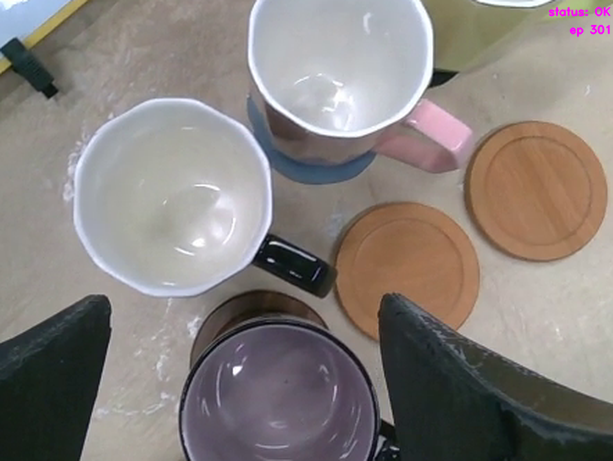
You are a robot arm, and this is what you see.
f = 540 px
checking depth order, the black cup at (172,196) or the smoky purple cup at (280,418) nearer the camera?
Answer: Looks like the smoky purple cup.
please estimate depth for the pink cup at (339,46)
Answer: About 0.303 m.
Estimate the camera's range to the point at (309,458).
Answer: Looks like 0.263 m.
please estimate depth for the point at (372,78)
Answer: Roughly 0.305 m.
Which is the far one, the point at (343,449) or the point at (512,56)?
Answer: It's the point at (512,56).
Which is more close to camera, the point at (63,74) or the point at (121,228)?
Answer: It's the point at (121,228).
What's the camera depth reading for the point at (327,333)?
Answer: It's 0.244 m away.
